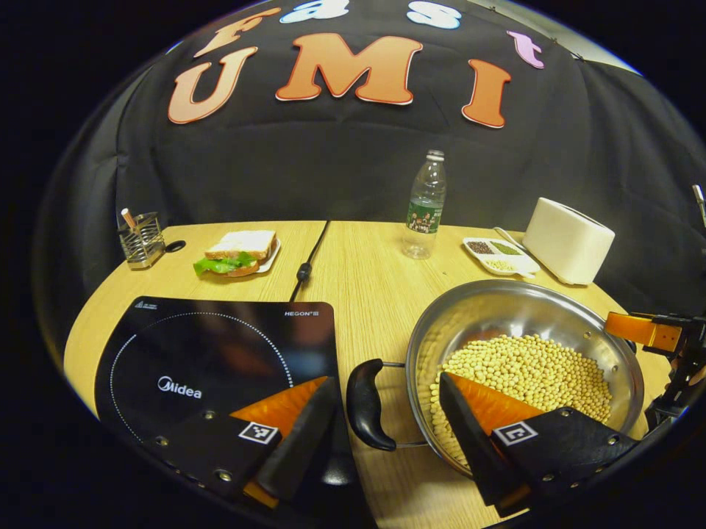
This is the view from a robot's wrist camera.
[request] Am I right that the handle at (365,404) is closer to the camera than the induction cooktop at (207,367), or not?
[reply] yes
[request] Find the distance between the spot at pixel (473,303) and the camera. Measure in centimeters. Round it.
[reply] 23 cm
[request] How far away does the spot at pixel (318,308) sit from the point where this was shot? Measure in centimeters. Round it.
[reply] 24 cm
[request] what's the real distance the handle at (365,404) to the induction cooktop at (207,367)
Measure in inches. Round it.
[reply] 6 in
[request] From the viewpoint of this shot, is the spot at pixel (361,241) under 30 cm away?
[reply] no
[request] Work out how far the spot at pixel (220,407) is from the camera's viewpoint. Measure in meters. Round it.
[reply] 0.13 m
